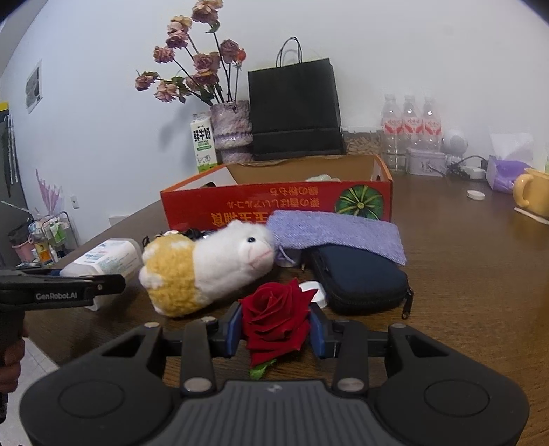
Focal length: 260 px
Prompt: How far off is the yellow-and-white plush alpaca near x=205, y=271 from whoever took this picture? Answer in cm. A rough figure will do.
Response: I'd say 19 cm.

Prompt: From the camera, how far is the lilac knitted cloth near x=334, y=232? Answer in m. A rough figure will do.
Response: It's 0.23 m away.

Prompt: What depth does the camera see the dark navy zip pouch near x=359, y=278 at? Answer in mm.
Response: Somewhere near 183 mm.

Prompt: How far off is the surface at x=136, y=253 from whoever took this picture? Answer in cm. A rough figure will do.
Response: Close to 25 cm.

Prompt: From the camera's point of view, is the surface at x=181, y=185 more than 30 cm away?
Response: Yes

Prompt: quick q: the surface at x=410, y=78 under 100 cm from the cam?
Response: Yes

